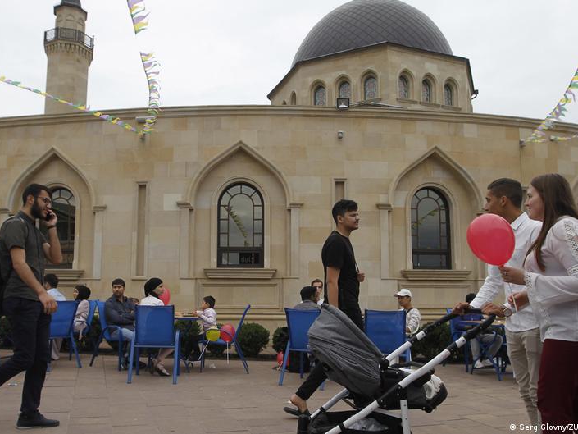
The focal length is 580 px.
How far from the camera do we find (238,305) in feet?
43.9

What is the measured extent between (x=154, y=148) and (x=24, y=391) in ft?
30.7

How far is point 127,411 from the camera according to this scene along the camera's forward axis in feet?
18.7

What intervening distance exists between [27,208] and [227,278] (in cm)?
852

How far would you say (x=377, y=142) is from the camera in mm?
13884

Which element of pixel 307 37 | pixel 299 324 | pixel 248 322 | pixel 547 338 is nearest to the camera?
pixel 547 338

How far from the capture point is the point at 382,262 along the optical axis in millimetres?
13511

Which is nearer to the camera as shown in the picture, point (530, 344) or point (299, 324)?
point (530, 344)

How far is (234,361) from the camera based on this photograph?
10143mm

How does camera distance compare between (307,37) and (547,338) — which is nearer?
(547,338)

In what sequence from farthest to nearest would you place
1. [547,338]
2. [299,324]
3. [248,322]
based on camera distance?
[248,322] → [299,324] → [547,338]

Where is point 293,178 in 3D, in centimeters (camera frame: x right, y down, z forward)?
(9, -89, 1354)

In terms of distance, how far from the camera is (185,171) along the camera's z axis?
13.5 meters

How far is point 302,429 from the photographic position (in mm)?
4097

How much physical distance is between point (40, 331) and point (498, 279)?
12.4 feet

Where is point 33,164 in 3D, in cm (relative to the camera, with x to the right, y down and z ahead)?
(-615, -126, 1386)

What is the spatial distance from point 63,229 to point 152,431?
34.0 ft

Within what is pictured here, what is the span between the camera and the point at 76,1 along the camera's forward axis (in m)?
35.5

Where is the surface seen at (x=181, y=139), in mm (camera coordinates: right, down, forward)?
(-2527, -1813, 13645)

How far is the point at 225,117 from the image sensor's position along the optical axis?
539 inches

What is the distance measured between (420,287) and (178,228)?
5.83 metres

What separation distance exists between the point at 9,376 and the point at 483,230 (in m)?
3.79
